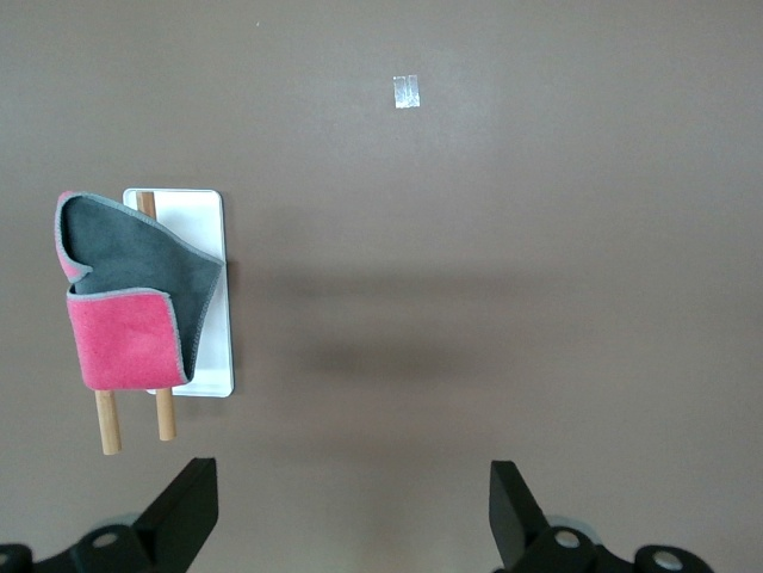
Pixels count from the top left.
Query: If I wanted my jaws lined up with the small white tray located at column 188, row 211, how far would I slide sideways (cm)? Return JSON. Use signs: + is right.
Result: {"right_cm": -20.4}
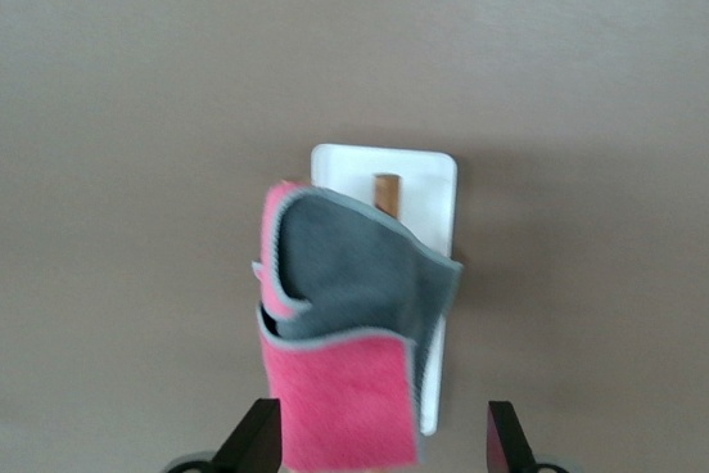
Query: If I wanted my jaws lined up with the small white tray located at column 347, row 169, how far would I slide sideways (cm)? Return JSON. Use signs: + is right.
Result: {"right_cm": -4.0}
